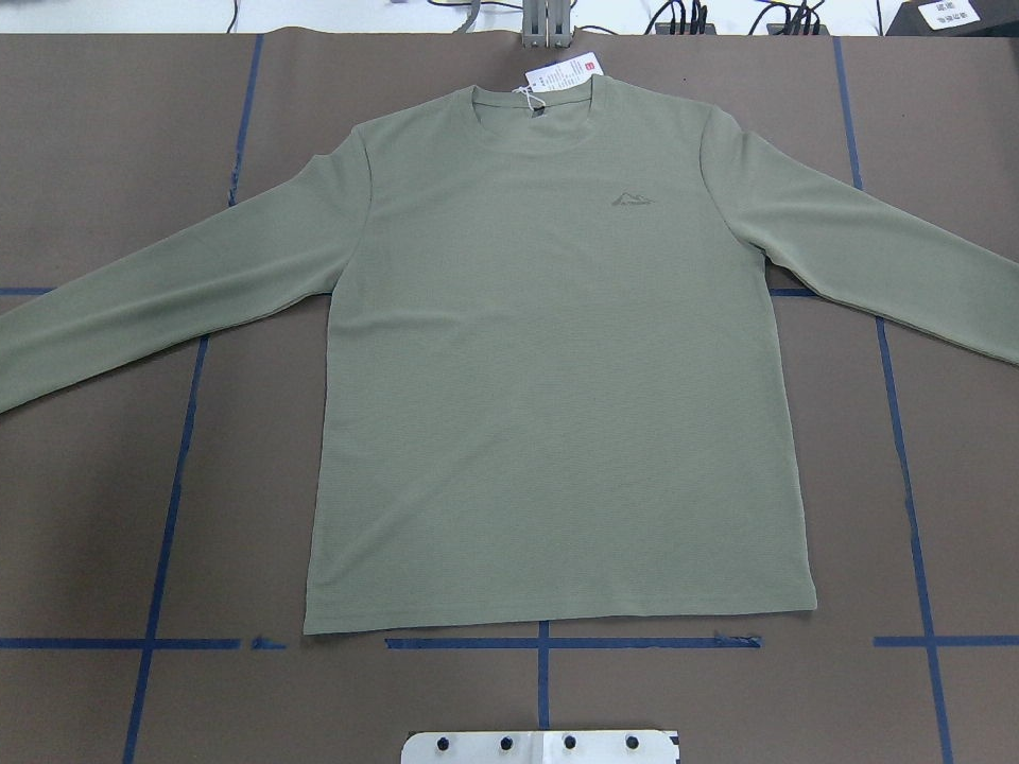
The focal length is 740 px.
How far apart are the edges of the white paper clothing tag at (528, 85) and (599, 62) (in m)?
0.104
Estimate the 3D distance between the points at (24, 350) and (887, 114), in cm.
111.2
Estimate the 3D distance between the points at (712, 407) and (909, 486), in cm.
22.9
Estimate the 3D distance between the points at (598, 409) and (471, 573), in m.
0.228
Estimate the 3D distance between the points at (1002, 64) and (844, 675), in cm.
85.2
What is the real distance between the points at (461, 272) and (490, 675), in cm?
45.9
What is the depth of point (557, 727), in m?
0.721
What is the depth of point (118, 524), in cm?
79.2
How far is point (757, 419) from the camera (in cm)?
84.5
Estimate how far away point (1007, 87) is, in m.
1.021
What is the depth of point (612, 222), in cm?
93.1
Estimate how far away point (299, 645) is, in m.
0.754
